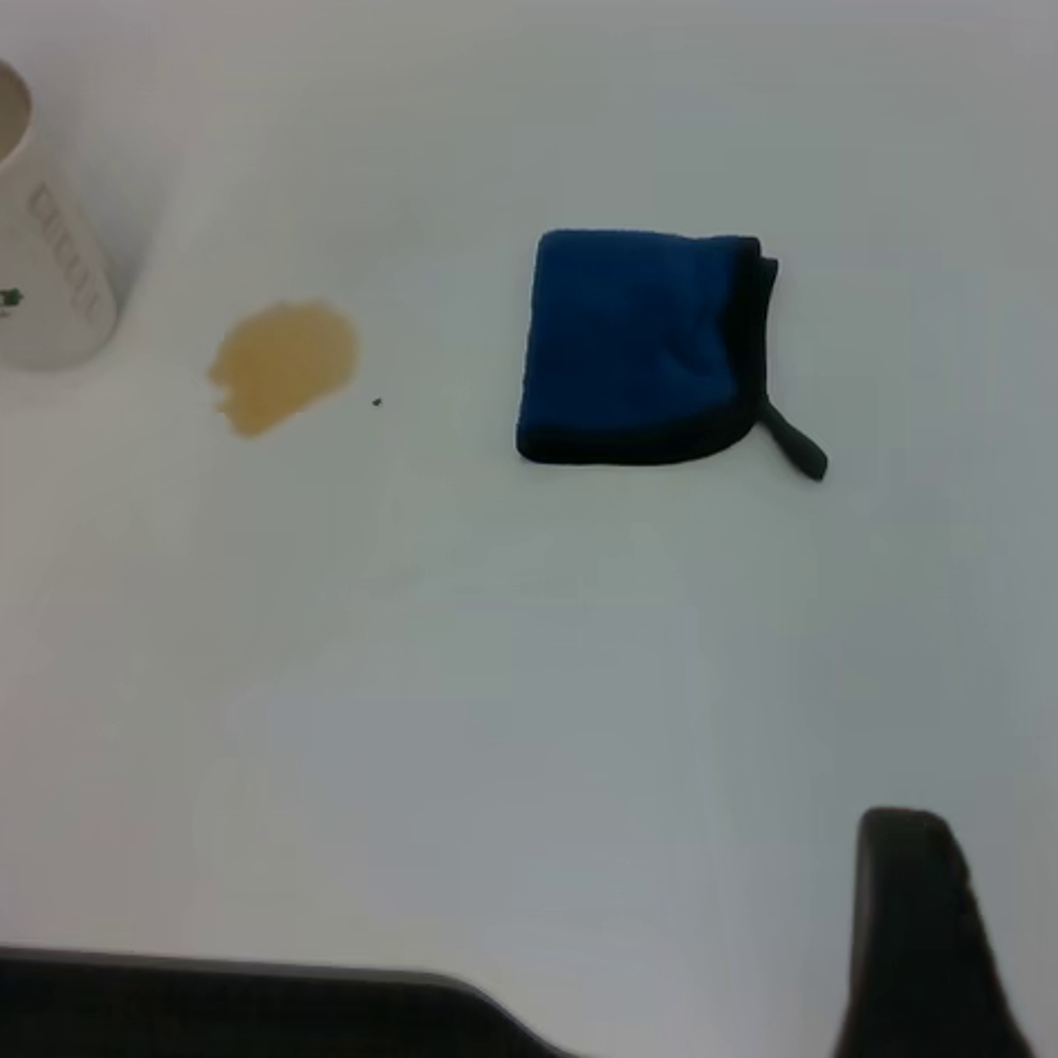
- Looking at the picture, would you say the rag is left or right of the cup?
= right
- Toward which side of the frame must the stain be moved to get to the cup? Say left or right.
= left
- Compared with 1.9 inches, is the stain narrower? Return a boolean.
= false
